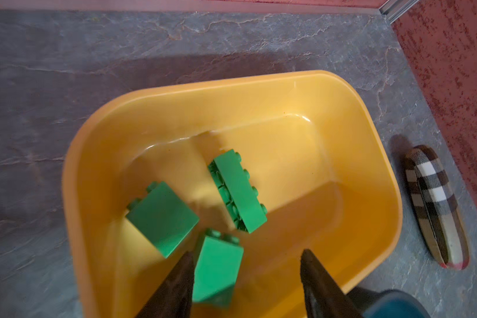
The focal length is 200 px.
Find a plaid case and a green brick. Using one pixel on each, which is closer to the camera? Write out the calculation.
Plaid case: pixel (433, 198), depth: about 26.1 cm
Green brick: pixel (159, 214), depth: about 13.6 cm
Compare the depths: 13.6 < 26.1
Answer: green brick
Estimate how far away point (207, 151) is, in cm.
18.9
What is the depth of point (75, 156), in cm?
10.1
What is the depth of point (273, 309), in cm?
13.8
